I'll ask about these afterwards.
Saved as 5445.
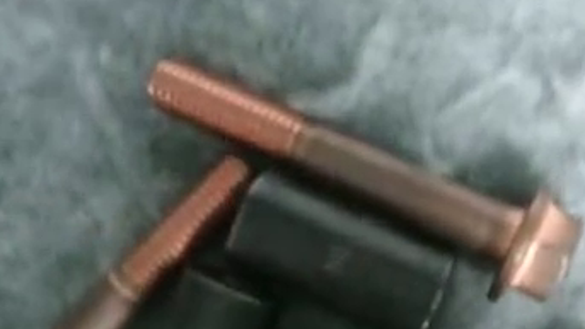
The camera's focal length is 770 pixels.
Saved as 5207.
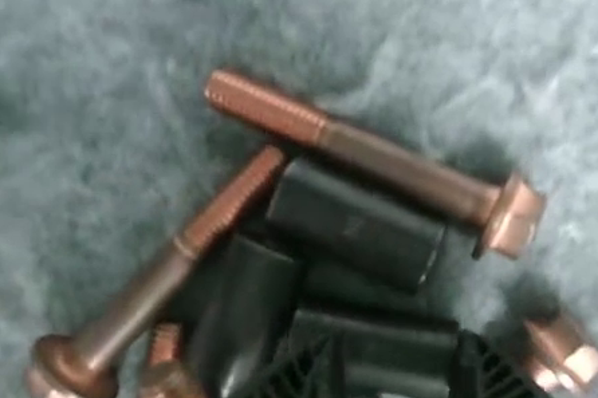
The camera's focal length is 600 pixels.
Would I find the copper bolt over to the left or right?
Right.
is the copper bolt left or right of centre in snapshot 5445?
Right.
